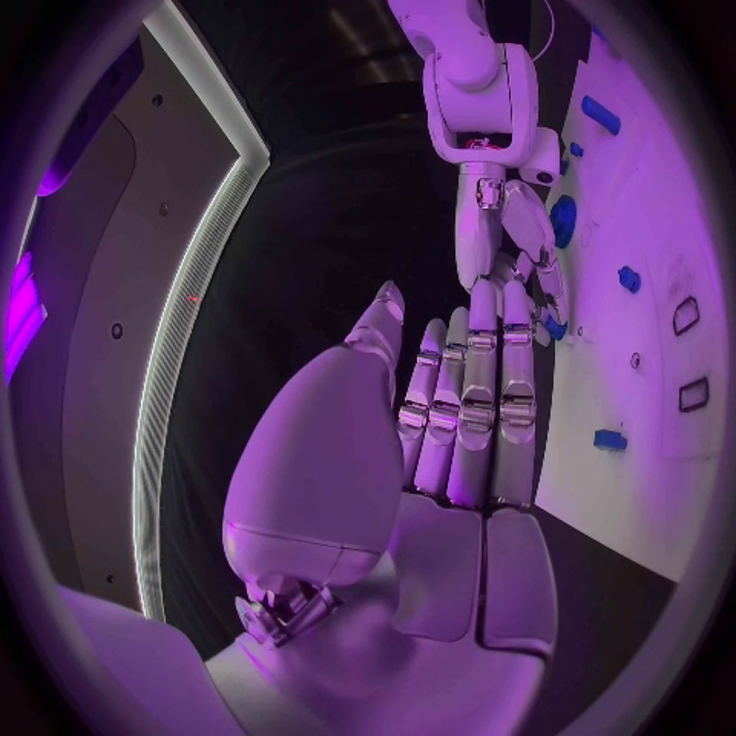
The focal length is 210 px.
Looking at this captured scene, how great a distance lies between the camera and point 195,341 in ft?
2.962

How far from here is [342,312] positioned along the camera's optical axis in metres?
0.628

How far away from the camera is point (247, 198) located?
1095 millimetres

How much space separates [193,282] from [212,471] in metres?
0.862

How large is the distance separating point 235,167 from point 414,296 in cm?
150.2

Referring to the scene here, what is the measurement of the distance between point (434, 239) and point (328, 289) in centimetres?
36.2

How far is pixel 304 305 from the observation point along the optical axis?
0.685 m

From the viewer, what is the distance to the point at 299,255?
0.758 meters

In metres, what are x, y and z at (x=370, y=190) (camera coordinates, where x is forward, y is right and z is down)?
(0.717, -0.006, -0.563)

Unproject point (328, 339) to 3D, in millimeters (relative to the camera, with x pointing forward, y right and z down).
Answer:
(623, -130, -69)

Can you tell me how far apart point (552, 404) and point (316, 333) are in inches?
23.92

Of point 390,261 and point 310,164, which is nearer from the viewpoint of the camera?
point 390,261

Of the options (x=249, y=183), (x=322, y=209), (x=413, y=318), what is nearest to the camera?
(x=413, y=318)

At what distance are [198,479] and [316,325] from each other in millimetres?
764

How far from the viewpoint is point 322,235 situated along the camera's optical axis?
2.432 ft

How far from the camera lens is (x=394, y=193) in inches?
26.45

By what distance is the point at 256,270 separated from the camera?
32.92 inches

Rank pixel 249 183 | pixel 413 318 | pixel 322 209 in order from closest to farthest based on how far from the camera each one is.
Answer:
pixel 413 318 < pixel 322 209 < pixel 249 183

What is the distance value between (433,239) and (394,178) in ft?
1.039

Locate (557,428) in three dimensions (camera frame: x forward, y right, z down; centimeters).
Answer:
(17.9, 21.3, 5.6)

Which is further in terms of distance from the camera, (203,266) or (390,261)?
(203,266)

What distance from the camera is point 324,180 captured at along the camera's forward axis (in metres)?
0.843

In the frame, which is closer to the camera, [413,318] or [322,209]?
[413,318]
